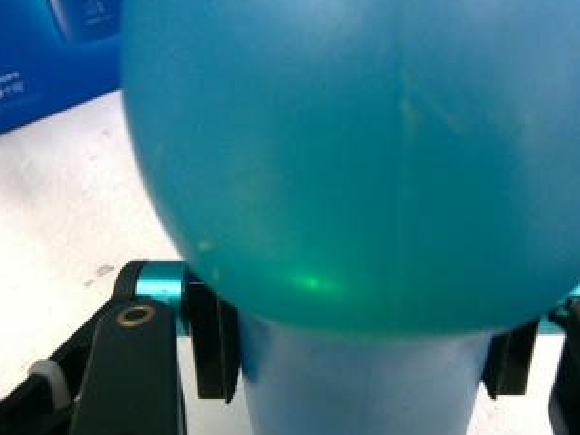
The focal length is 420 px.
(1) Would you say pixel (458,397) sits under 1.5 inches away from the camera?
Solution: no
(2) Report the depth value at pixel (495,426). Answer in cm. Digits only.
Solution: 15.0
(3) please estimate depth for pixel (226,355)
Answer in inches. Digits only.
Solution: 3.3
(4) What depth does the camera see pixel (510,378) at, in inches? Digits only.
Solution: 3.2
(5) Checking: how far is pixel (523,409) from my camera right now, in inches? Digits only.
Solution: 6.0
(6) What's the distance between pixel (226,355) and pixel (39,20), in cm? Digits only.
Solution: 32.7
